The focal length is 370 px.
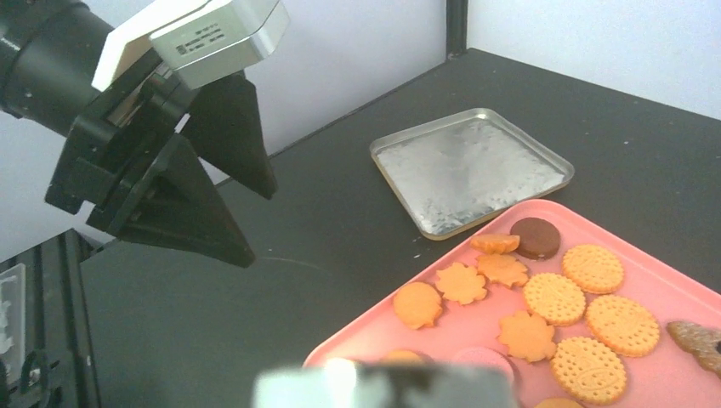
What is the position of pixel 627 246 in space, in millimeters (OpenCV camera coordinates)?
(241, 37, 325)

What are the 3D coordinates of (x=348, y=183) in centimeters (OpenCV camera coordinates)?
(-1.0, -2.8, 47.0)

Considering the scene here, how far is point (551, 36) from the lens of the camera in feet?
1.896

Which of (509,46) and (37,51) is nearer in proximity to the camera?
(37,51)

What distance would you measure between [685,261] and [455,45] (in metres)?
0.544

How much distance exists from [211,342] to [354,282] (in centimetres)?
14.4

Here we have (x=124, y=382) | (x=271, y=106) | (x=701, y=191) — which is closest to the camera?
(x=124, y=382)

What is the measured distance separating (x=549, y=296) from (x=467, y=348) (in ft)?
0.270

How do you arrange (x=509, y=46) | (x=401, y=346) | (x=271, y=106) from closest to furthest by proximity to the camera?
1. (x=401, y=346)
2. (x=271, y=106)
3. (x=509, y=46)

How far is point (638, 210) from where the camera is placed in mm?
366

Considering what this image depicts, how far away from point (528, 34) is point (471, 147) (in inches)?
11.21

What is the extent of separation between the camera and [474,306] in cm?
31.9

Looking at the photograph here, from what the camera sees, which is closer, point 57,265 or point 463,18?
point 57,265

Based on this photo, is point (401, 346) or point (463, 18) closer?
point (401, 346)

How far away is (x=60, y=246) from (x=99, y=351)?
197 mm

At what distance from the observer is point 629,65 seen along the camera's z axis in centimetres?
50.9

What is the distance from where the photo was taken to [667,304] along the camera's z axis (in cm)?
29.3

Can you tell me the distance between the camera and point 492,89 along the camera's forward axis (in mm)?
573

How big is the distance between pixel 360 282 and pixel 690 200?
1.114 feet

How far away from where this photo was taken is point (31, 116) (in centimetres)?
15.4

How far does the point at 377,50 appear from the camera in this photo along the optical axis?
64.4cm

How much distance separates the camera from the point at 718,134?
1.390 feet

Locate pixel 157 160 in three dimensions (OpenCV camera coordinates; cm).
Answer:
(-7.8, -1.8, 14.4)
